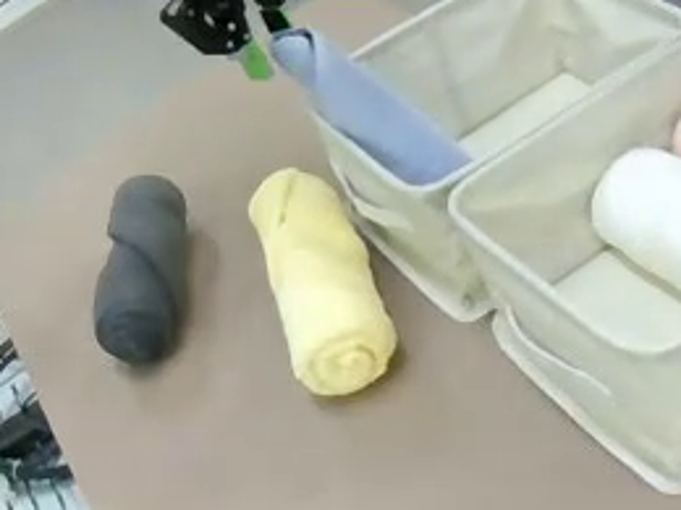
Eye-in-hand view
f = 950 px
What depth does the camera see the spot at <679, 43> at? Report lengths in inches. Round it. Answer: 27 in
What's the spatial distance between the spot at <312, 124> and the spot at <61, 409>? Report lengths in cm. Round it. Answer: 41 cm
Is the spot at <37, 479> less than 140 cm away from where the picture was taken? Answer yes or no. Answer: yes
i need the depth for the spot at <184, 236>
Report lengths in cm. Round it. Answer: 92 cm
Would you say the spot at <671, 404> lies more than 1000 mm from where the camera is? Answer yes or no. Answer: no
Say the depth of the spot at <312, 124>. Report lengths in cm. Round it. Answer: 104 cm
